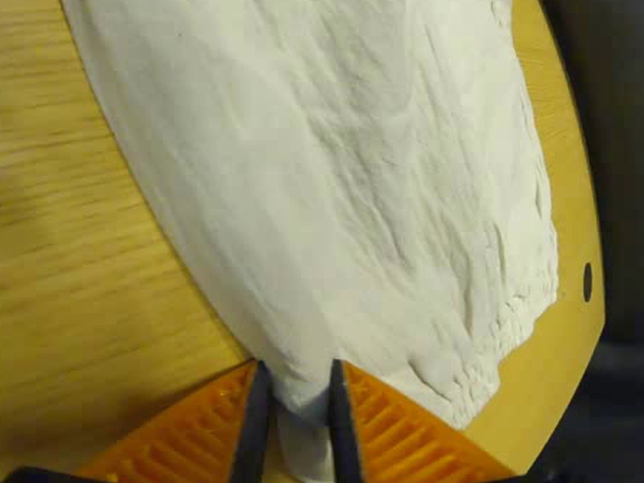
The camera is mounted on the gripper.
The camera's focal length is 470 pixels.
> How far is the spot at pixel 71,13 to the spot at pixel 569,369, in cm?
about 57.2 cm
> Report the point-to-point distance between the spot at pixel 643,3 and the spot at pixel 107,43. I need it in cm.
about 67.2 cm
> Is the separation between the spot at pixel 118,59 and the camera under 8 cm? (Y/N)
N
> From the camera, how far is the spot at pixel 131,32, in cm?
about 11.5 cm
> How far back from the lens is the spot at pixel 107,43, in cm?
about 11.3 cm
